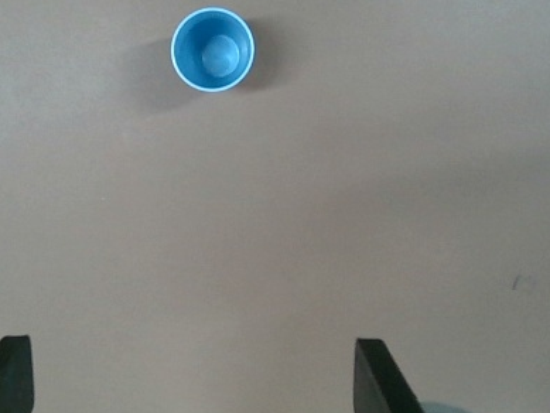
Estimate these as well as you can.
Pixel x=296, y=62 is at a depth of 61.2 cm.
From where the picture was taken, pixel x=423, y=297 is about 68.3 cm away.
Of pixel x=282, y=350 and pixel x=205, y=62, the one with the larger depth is pixel x=282, y=350.
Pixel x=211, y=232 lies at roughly 64.9 cm from the camera.
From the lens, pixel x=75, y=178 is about 62.4 cm away.
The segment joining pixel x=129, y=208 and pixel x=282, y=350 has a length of 25.3 cm.
